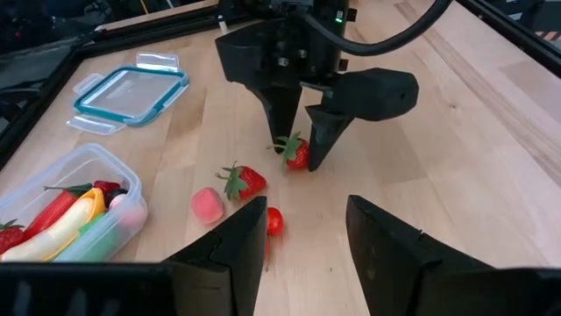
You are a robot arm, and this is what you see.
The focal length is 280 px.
<question>Should the gripper translate right or left in the image frame to decrease separation from the small round red toy fruit seen at [275, 222]?</question>
<answer>Left.</answer>
<question>The small round red toy fruit seen at [275, 222] stays where it is. Does the small red toy strawberry seen at [296, 146] need to move up or down in the image to get there?</question>
<answer>Down.</answer>
<question>Does a forward translation of 30 cm carry the gripper's fingertips past the point level with the small red toy strawberry seen at [296, 146]?</question>
<answer>Yes.</answer>
